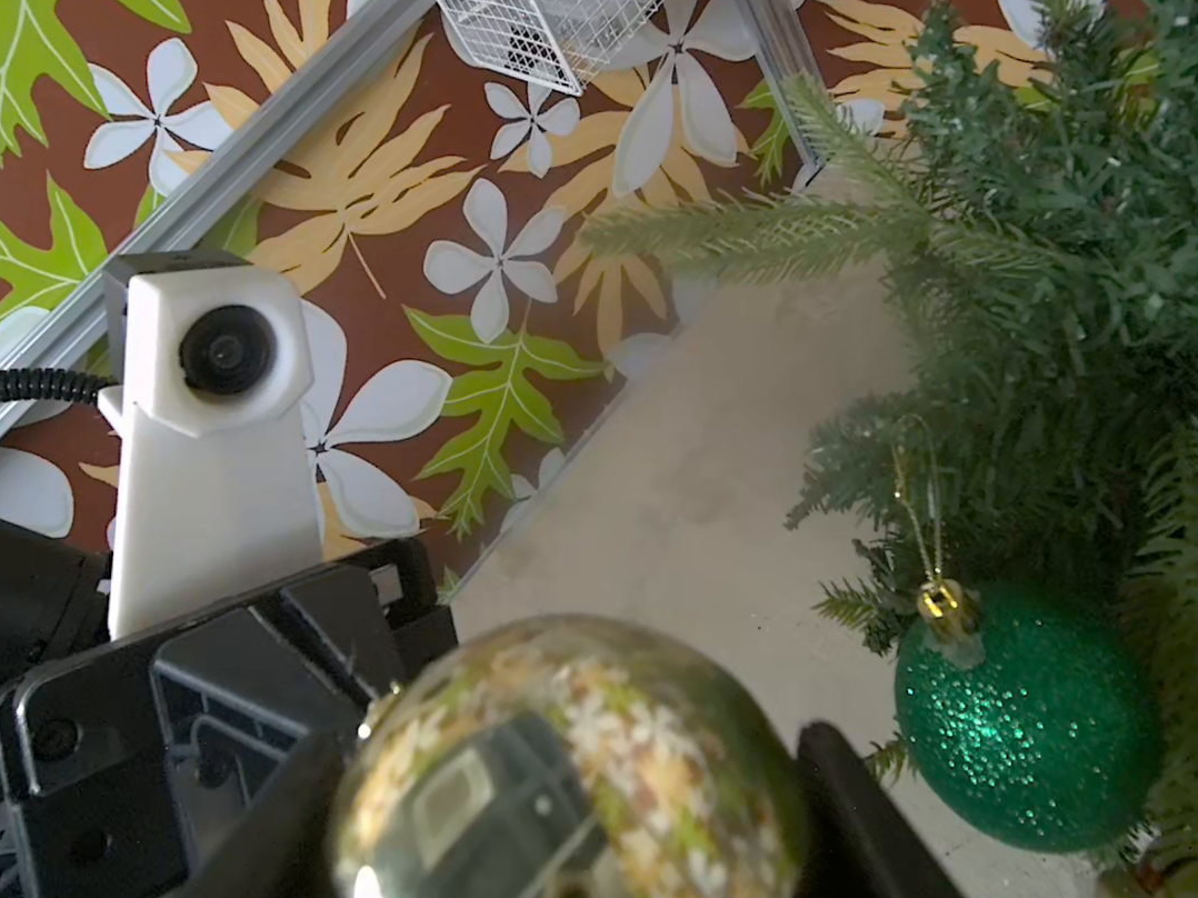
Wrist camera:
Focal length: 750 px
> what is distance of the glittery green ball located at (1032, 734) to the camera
16.7 cm
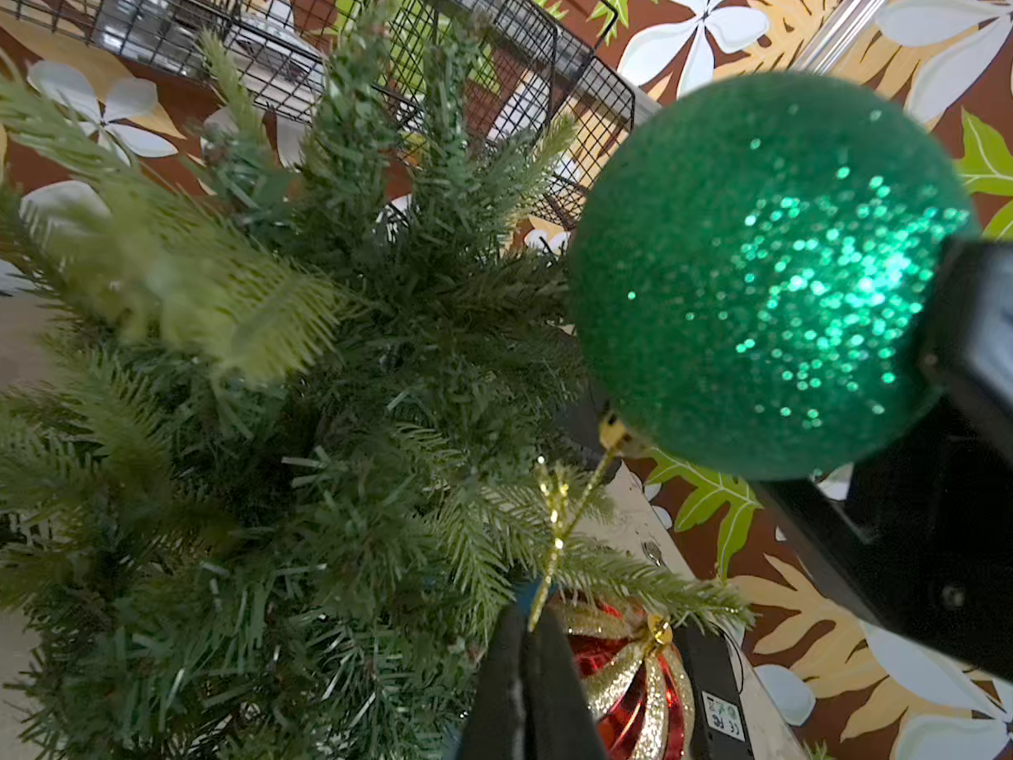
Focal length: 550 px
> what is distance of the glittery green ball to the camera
6.5 cm
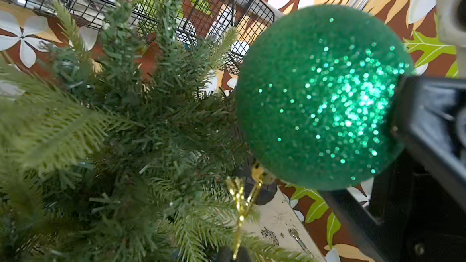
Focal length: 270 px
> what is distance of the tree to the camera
20.2 cm
